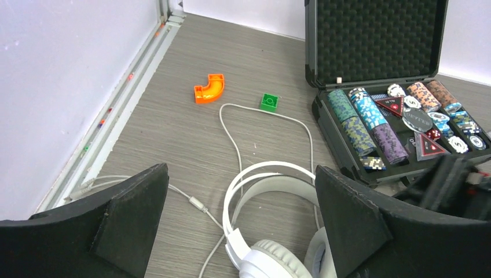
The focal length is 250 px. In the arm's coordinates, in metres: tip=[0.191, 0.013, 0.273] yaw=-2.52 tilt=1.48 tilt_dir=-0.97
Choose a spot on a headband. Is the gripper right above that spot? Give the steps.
Headband: at (263, 174)
Where the gripper would land: (216, 254)
Offset right in the picture ≈ 0.070 m
Offset up in the picture ≈ 0.125 m
Picture right, in the arm's axes = (cos(yaw), sin(yaw)) = (cos(-2.52), sin(-2.52)) = (-0.813, -0.582)
Picture up, in the arm's axes = (-sin(yaw), cos(yaw)) = (0.582, -0.813)
Move = offset right × picture right + offset up × picture up = 0.070 × (-0.813, -0.582) + 0.125 × (0.582, -0.813) = (0.016, -0.142) m
New position = tip + move = (0.191, 0.013) + (0.016, -0.142) = (0.207, -0.129) m
Distance to move = √(0.016² + (-0.142)²) = 0.143 m
Lined up (within 0.02 m)? 0.143 ≥ 0.02, so no
